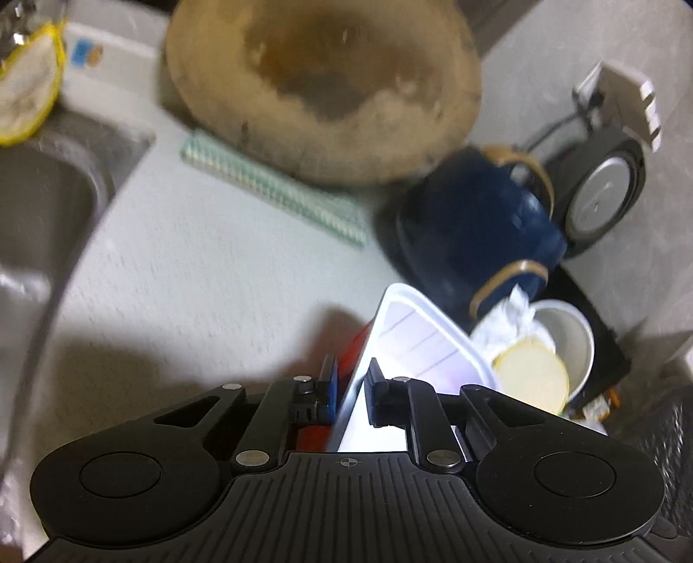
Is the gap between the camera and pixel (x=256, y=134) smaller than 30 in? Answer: yes
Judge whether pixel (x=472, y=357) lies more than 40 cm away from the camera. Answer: no
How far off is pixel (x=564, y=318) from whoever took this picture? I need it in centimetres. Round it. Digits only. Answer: 35
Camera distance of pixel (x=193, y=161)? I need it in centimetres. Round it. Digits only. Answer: 28
